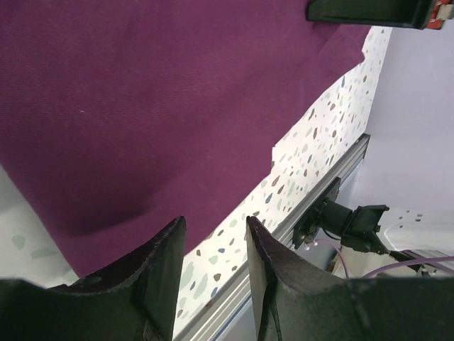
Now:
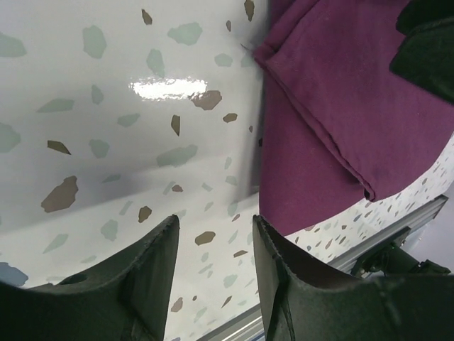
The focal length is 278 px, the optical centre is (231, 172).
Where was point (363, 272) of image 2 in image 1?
[303, 238]
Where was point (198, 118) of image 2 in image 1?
out of view
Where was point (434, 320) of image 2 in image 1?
on the gripper
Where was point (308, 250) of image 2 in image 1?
[223, 252]
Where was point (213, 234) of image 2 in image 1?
hidden
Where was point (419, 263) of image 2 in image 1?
[352, 211]
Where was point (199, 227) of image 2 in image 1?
hidden
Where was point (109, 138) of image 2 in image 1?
out of view
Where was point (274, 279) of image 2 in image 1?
on the gripper
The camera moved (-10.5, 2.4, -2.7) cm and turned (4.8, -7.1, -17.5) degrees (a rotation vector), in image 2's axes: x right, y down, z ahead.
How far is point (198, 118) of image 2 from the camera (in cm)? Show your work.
Match in image 1: out of view, so can't triangulate
Depth ≈ 15.7 cm
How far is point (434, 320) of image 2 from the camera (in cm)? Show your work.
Match in image 1: it moves with the camera, so can't triangulate
Depth ≈ 3.1 cm
